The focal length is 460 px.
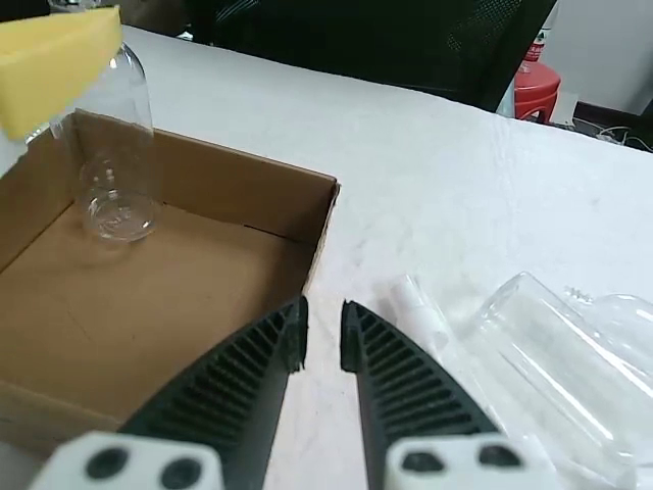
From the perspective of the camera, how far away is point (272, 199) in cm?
26.3

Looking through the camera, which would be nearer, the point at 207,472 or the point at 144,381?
the point at 207,472

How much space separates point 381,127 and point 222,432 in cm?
34.6

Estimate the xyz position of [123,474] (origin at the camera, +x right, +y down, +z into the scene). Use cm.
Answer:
(-3.0, 3.2, 6.5)

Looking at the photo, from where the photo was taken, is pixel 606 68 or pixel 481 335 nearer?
pixel 481 335

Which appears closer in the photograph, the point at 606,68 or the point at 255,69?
the point at 255,69

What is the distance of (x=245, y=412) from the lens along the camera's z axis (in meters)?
0.089

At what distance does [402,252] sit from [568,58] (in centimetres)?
217.8

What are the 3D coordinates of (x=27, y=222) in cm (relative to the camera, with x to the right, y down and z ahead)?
(-16.5, -1.2, 24.4)

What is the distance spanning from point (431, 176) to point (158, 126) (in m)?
0.211

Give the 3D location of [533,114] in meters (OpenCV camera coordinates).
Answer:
(0.609, -0.409, 1.445)

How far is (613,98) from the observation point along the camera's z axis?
214.6cm

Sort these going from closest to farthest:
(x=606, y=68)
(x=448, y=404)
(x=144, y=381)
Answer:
1. (x=448, y=404)
2. (x=144, y=381)
3. (x=606, y=68)

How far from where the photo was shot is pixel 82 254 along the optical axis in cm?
25.2

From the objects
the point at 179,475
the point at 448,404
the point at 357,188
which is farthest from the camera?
the point at 357,188

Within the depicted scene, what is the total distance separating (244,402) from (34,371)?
0.546 ft

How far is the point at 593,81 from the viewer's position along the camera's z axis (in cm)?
210.3

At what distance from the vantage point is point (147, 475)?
6.5cm

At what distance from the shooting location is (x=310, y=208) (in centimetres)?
26.2

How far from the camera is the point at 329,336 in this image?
24.4cm

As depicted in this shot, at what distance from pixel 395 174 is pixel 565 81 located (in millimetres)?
2159

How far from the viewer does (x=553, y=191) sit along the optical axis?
1.206ft

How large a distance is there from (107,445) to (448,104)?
16.85 inches
